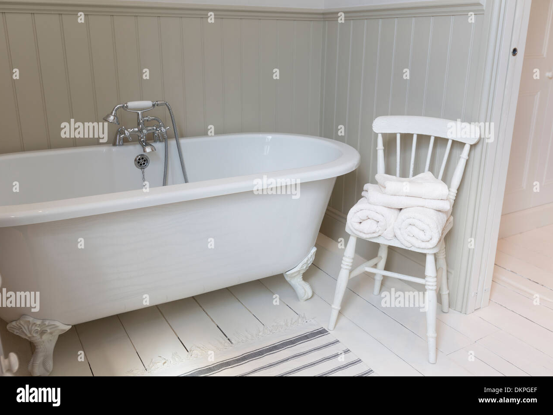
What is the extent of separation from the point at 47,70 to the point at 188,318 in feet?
4.20

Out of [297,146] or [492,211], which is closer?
[492,211]

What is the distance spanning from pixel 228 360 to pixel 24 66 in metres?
1.55

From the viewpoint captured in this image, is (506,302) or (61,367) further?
(506,302)

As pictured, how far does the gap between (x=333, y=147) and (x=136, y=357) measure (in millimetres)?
1243

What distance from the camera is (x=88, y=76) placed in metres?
2.24

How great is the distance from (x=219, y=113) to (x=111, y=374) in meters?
1.46

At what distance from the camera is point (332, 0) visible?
8.96 ft

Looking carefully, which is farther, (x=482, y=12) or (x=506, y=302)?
(x=506, y=302)

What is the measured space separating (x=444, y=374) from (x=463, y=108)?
3.46ft

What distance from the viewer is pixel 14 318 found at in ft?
5.19

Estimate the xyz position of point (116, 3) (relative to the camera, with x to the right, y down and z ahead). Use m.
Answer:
(-0.74, -0.94, 2.20)

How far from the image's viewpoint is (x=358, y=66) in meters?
2.53

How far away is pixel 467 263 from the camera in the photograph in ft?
6.78

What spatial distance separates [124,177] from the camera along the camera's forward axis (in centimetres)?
228

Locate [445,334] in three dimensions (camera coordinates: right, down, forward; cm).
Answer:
(70, 52, 197)

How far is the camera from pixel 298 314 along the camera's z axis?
6.95 feet

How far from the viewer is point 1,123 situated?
213cm

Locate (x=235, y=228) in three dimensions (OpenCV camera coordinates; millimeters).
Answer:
(-159, 81, 1837)

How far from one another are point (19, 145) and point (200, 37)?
102 cm

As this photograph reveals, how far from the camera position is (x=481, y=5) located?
1.82m
